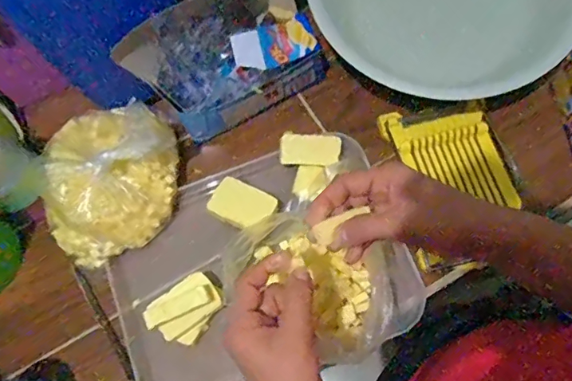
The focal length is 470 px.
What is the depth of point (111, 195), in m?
0.469
